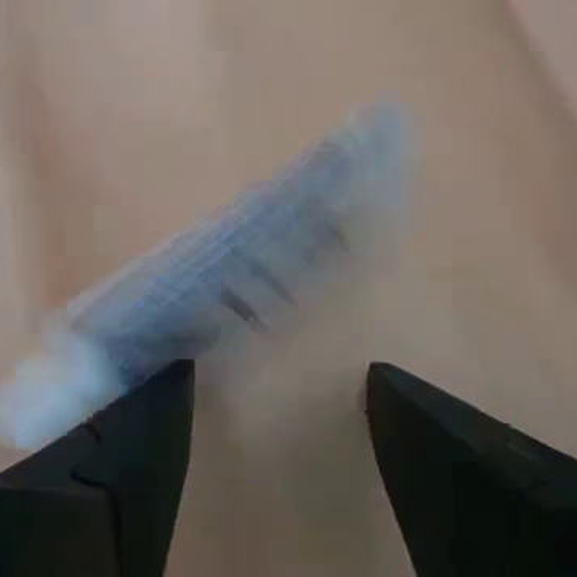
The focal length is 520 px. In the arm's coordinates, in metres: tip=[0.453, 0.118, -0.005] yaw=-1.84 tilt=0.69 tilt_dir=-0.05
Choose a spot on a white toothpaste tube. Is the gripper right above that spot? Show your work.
White toothpaste tube: pixel (215, 281)
Where the gripper would land: (293, 381)
Error right in the image ≈ -0.017 m
Error up in the image ≈ 0.023 m
Image right, in the arm's axes = (cos(yaw), sin(yaw)) = (cos(-1.84), sin(-1.84)) = (-0.266, -0.964)
Image up, in the arm's axes = (-sin(yaw), cos(yaw)) = (0.964, -0.266)
Move = error right × image right + error up × image up = -0.017 × (-0.266, -0.964) + 0.023 × (0.964, -0.266) = (0.027, 0.010) m
Target = tip + move = (0.453, 0.118) + (0.027, 0.010) = (0.480, 0.128) m
Distance to move = √(0.027² + 0.010²) = 0.029 m
Lined up (within 0.02 m)? 0.029 ≥ 0.02, so no
